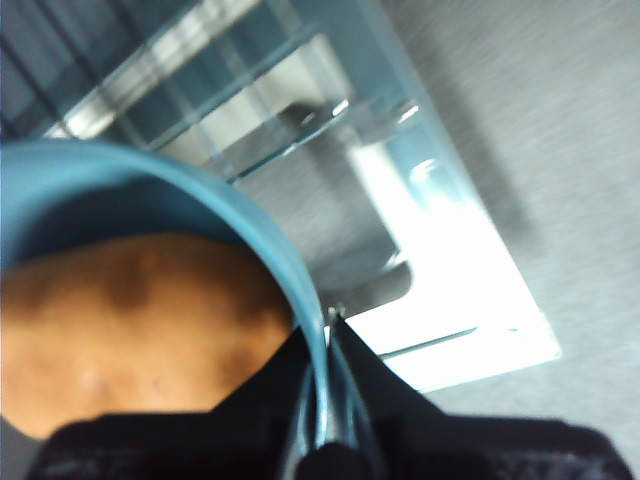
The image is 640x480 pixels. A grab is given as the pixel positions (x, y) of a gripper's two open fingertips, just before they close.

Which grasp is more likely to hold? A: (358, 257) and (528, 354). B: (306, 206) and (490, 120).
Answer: A

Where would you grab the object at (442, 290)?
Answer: [[345, 293], [533, 238]]

